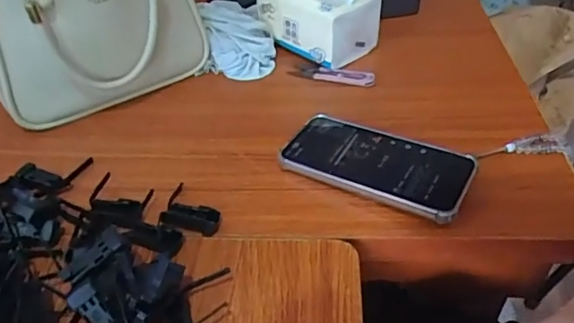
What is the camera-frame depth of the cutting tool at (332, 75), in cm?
58.5
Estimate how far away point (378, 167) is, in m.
0.45
